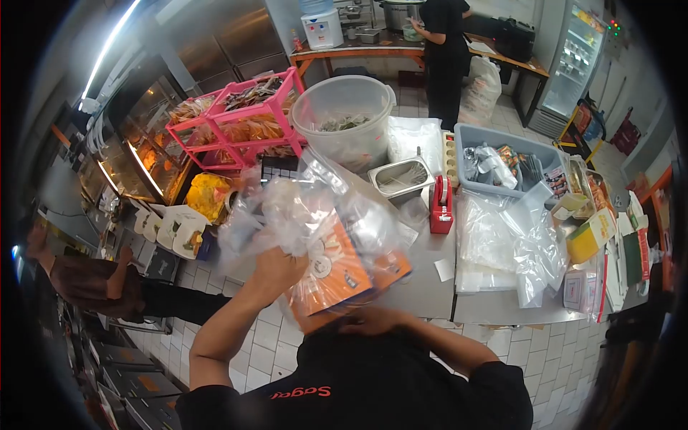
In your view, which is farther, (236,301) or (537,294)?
(537,294)

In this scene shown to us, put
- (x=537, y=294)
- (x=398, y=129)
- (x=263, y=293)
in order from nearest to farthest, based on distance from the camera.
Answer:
1. (x=263, y=293)
2. (x=537, y=294)
3. (x=398, y=129)

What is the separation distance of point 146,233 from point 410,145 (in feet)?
4.737

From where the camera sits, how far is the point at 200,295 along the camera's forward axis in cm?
163.2

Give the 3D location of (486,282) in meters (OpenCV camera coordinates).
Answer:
(0.392, 0.206, 0.523)

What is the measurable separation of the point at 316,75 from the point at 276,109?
1.923 meters

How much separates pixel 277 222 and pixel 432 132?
731mm

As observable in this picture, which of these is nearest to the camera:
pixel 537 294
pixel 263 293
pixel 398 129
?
pixel 263 293

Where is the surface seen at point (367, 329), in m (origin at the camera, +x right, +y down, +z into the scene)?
(0.038, 0.256, 0.425)

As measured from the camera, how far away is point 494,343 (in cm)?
102.7

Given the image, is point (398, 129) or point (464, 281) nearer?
point (464, 281)

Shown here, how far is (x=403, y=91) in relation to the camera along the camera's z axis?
2.223m

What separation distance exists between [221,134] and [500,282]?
3.394ft

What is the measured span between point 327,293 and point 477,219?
1.566 ft

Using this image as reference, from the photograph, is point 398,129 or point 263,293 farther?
point 398,129

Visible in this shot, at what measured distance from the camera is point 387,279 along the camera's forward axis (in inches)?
12.91

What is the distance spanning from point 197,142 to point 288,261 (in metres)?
0.969

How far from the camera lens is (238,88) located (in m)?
0.615

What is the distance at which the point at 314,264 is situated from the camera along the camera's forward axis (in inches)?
12.37

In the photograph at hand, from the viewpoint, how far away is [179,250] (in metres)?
0.757

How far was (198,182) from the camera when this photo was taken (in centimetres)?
78.7

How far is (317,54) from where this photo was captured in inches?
58.34

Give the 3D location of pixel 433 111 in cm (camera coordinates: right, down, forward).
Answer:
(72.9, -86.0, 168.3)
